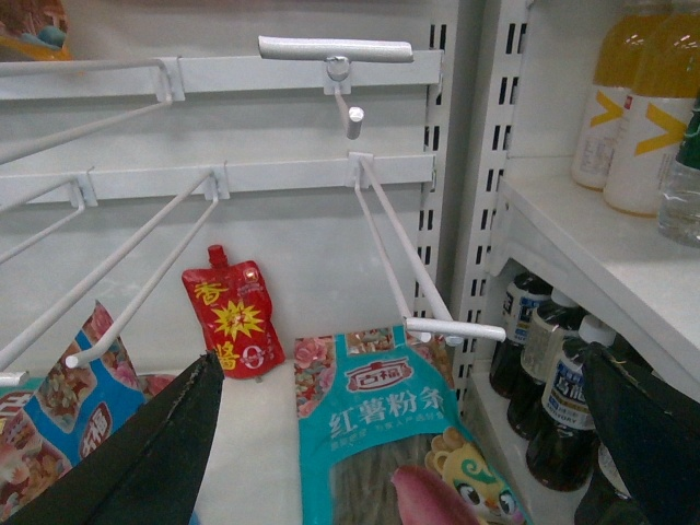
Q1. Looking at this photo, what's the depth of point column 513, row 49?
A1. About 17.5 in.

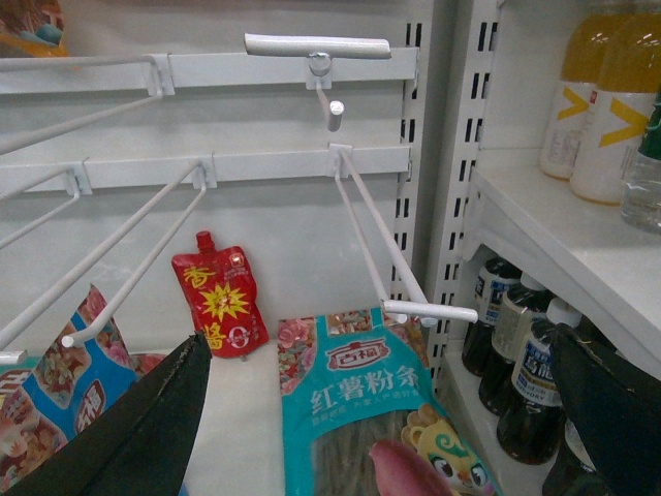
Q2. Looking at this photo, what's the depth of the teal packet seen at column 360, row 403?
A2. About 17.3 in.

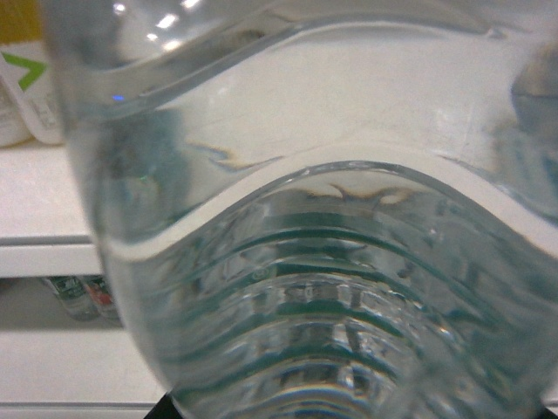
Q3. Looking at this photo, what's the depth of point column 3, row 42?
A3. About 12.3 in.

